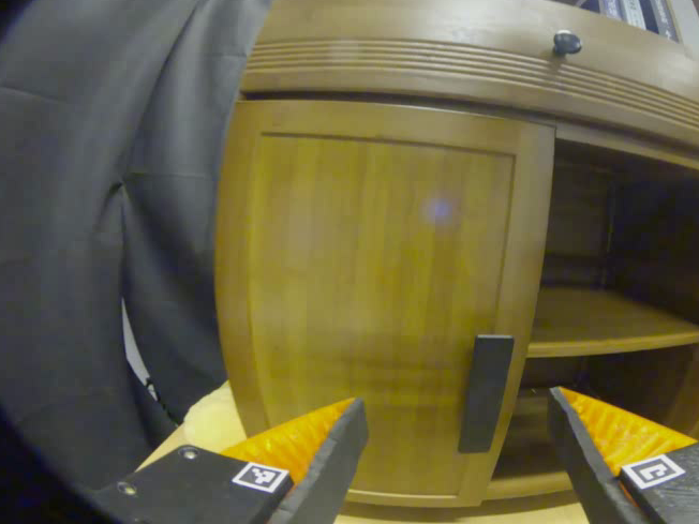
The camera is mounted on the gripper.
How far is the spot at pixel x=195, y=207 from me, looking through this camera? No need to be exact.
Somewhere near 736 mm.
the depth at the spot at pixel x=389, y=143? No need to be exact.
It's roughly 251 mm from the lens.
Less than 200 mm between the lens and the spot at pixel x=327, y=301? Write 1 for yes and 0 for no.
0
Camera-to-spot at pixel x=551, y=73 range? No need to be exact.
Approximately 213 mm.
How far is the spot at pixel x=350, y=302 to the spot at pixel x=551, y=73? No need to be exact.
Around 285 mm, point to point.
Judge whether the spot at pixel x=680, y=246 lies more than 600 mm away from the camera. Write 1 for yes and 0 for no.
0
